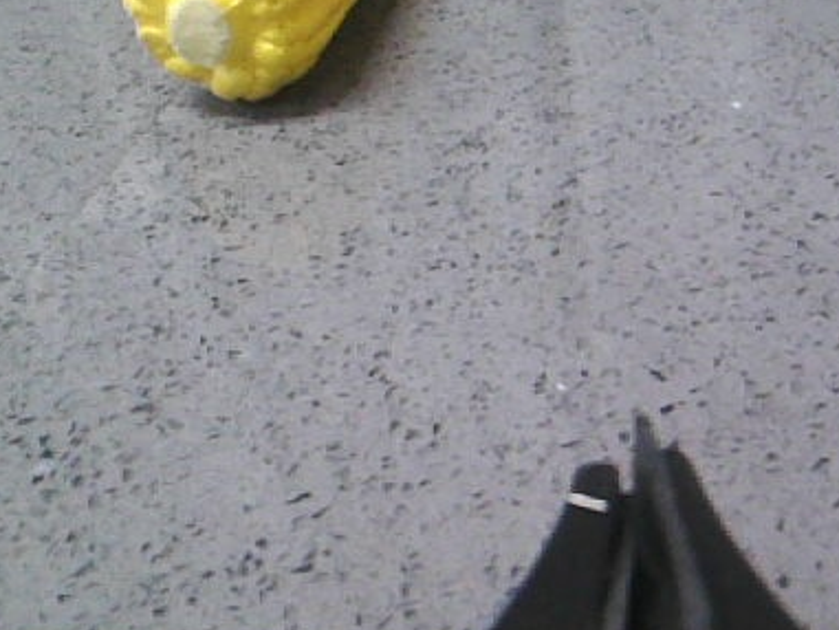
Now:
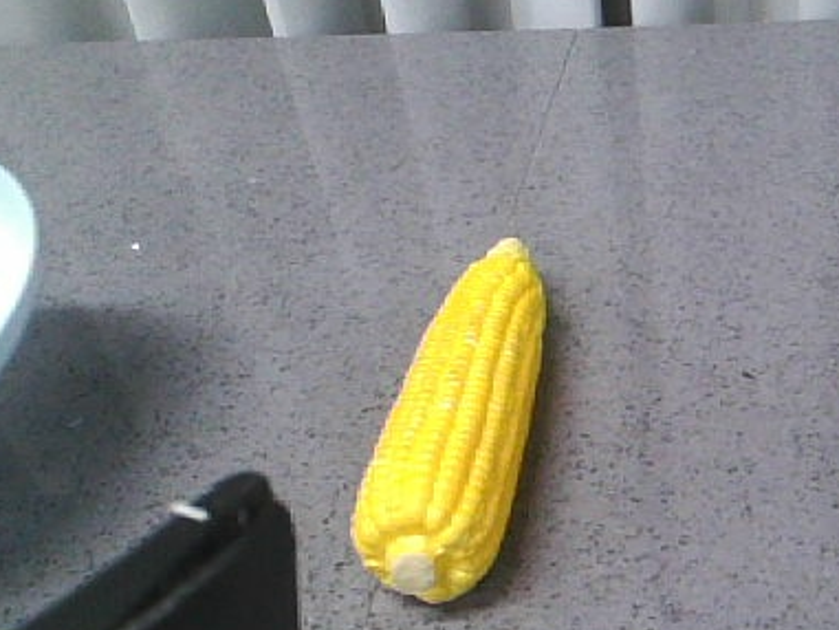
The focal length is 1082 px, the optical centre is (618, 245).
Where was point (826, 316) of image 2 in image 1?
out of view
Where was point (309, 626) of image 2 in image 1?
[73, 133]
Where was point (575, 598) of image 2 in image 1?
[425, 106]
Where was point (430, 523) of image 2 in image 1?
out of view
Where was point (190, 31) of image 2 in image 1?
out of view
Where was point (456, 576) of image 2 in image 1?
[262, 49]
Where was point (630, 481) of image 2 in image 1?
[504, 21]
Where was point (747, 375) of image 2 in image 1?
out of view
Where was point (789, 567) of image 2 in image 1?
[695, 77]
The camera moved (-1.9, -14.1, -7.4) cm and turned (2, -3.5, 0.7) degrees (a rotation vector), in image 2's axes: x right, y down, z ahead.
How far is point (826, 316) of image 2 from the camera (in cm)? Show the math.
In image 1: out of view, so can't triangulate
Depth ≈ 46.7 cm
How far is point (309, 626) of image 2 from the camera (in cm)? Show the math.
In image 1: (73, 133)
Lens distortion: small
With the camera's turn undone = (73, 133) rotated by (-2, 3.5, -0.7) degrees = (154, 180)
Parallax in y = 180 − 626 = -446 px
Pixels from centre = 180 − 245 = -65 px
Depth = (focal length × move down − pixels from centre × move ahead) / parallax = (1082 × (-14.1) − (-65) × (-7.4)) / (-446) = (-15256.2 − 481) / (-446) = -15737.2 / (-446) = 35.3 cm
